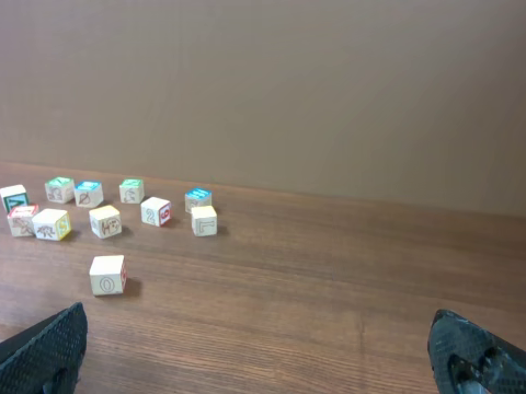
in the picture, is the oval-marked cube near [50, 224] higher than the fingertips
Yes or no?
Yes.
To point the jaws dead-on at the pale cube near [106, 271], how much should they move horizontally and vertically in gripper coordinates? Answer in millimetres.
It's 155 mm left and 148 mm down in the gripper's frame.
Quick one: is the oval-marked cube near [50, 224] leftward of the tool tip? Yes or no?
yes
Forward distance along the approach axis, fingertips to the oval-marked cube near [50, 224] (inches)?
Estimated 12 in.
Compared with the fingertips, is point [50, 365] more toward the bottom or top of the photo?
Point [50, 365] is closer to the bottom edge than the fingertips.
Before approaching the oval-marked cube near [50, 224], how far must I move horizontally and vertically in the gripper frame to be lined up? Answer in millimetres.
Shift 264 mm left and 147 mm down.
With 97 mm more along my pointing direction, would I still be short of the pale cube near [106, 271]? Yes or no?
yes
